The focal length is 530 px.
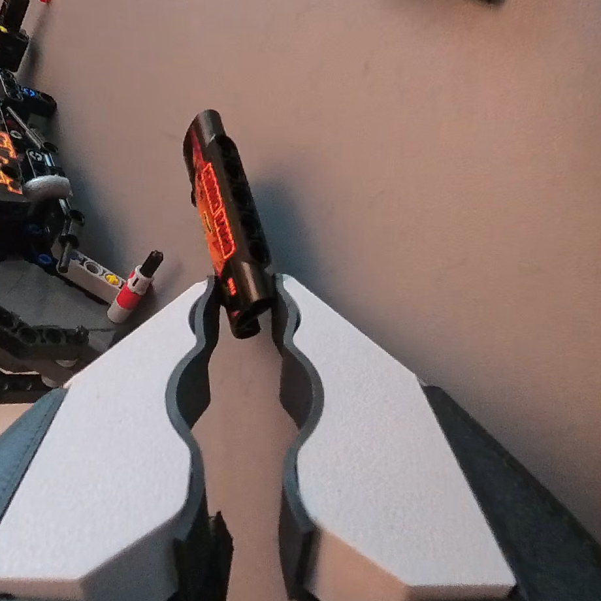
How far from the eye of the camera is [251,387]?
0.526ft

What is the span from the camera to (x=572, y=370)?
111 millimetres

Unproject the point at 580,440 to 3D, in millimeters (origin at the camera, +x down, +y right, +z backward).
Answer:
(29, 54, -109)

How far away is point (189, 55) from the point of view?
18.2 centimetres

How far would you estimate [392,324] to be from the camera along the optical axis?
13.4 cm

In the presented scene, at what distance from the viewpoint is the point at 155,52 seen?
0.19m

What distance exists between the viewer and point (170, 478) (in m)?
0.07

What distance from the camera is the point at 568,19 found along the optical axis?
11.5 cm

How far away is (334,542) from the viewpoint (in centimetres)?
6.6

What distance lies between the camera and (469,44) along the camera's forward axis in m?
0.13
